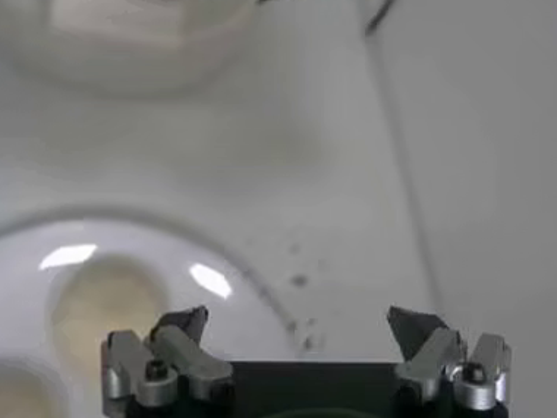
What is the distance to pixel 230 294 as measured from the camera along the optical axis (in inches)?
14.78

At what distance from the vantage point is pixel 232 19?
406 mm

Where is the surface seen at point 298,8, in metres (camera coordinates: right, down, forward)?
(0.020, -0.204, 0.493)

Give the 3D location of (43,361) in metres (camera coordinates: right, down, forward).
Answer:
(-0.156, 0.101, 0.320)

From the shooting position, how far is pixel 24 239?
327 millimetres

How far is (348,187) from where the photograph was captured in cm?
45.2

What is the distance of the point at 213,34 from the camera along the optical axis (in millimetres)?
411

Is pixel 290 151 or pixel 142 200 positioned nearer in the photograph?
pixel 142 200

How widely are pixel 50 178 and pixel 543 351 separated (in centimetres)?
45.1

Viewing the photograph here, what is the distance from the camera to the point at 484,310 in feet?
1.532

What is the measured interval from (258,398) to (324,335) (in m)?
0.251

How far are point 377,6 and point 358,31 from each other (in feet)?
0.157

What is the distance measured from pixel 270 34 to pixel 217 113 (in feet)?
0.353

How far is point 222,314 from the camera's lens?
369 mm

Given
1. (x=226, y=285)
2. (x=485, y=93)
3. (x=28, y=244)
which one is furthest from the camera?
(x=485, y=93)

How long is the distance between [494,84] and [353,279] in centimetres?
26.2

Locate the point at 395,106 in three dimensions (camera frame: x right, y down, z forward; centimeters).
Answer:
(12.0, -10.6, 50.2)

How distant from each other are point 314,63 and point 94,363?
13.08 inches

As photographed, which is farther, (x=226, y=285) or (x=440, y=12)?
(x=440, y=12)

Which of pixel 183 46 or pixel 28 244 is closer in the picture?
pixel 28 244

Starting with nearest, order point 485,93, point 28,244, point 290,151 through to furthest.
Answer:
point 28,244, point 290,151, point 485,93

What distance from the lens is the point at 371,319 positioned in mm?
415

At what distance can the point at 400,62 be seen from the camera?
524mm
